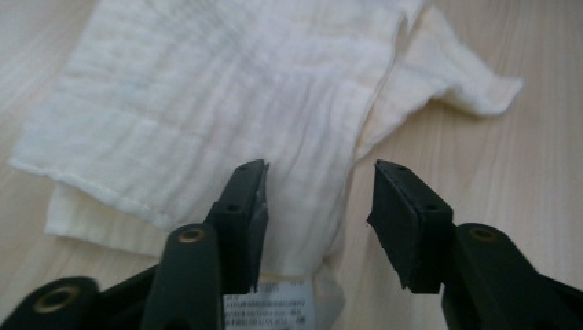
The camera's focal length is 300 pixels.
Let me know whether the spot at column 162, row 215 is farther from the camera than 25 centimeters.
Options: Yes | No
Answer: No
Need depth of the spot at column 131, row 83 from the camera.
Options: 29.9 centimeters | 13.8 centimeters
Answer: 13.8 centimeters
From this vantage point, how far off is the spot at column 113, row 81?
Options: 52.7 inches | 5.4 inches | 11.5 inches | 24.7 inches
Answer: 5.4 inches
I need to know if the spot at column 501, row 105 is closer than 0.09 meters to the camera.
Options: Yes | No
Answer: No
